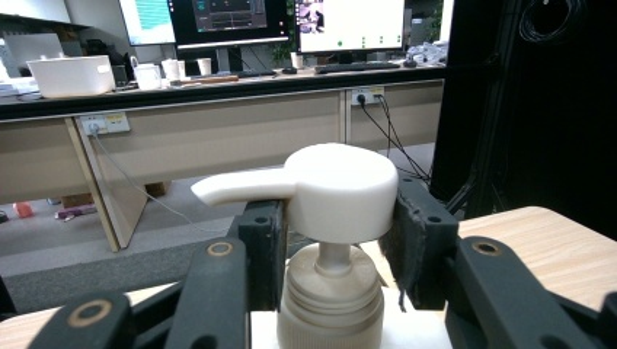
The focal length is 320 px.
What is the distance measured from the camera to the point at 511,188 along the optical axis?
1.288 meters

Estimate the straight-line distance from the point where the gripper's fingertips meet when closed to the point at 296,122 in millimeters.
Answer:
1413

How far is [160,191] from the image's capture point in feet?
6.771

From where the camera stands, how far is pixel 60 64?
4.034ft

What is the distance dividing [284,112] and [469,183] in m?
0.874

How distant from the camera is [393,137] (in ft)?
5.365

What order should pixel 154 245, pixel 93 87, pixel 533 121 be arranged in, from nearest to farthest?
pixel 533 121 < pixel 93 87 < pixel 154 245

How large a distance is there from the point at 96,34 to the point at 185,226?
4159 millimetres

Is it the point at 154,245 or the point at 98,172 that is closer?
the point at 98,172

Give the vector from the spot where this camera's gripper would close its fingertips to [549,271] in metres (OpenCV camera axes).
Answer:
(0.290, 0.112, 0.276)

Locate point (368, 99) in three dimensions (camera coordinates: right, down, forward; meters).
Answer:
(0.289, -0.364, 1.518)

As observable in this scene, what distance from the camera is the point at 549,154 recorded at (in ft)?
3.649

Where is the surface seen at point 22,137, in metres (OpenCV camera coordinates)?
(-1.177, -0.156, 1.289)

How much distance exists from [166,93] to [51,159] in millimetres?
856

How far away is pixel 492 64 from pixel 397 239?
1.269 meters

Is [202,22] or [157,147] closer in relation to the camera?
[157,147]

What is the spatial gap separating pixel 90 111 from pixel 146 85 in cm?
62.8

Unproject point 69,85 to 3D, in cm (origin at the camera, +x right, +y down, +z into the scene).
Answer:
(-96.5, -36.3, 126.1)

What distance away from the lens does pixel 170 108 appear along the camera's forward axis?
1.364 meters

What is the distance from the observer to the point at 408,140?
166.4cm

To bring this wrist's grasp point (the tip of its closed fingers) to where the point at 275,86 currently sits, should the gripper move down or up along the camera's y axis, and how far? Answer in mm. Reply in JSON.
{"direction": "up", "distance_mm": 282}

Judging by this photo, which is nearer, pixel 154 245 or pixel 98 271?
pixel 98 271

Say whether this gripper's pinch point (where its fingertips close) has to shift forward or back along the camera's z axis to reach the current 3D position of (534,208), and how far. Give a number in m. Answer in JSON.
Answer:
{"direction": "forward", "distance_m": 0.396}

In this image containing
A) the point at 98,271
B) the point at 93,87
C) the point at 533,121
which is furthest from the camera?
the point at 98,271

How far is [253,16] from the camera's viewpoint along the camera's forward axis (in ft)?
5.272

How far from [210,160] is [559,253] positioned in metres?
1.351

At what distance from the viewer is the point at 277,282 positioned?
0.264 ft
